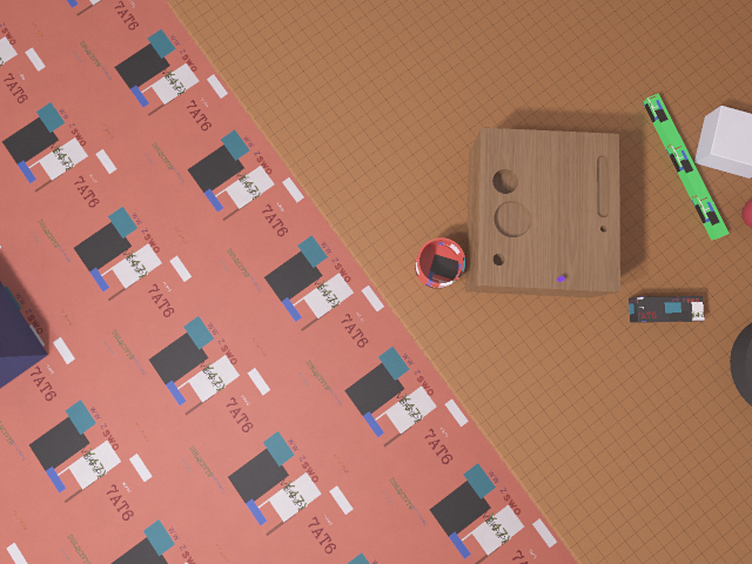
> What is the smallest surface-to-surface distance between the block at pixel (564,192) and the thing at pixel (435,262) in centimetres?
0.7
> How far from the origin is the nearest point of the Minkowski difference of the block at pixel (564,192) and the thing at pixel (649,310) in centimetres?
4.2
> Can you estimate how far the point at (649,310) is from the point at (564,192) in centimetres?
16.7
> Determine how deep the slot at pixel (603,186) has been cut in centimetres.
0.4
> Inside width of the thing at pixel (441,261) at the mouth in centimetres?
4.7
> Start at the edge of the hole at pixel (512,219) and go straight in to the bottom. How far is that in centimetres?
0.6
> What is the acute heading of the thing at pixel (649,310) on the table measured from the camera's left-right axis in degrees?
1
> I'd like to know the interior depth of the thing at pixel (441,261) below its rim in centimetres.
2.8
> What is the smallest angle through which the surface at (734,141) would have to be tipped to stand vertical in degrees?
90
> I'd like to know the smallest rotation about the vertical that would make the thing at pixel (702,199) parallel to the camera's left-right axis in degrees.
67
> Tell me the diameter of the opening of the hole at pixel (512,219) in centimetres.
3.8
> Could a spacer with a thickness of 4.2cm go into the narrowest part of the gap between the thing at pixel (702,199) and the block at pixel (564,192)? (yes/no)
yes
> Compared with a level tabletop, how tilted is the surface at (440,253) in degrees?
1
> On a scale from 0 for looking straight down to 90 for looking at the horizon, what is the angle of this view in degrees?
7
